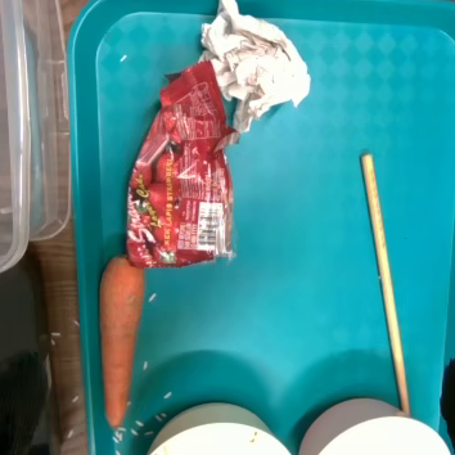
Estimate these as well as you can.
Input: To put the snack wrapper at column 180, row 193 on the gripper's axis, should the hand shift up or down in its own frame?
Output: down
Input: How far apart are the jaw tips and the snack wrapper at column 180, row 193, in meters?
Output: 0.198
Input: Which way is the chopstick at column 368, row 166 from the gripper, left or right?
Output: right
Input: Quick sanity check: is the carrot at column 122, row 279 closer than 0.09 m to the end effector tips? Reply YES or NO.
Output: NO.
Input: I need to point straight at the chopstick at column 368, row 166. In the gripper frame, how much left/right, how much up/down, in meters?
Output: right: 0.093, down: 0.027
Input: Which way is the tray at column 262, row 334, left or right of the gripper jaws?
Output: right
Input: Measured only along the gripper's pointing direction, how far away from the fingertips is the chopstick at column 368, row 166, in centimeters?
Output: 23.3
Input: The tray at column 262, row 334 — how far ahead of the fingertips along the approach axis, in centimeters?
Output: 18.4
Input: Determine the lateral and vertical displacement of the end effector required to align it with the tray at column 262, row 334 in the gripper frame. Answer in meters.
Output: right: 0.014, down: 0.147
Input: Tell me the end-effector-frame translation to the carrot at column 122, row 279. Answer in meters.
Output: left: 0.081, down: 0.082, forward: 0.162
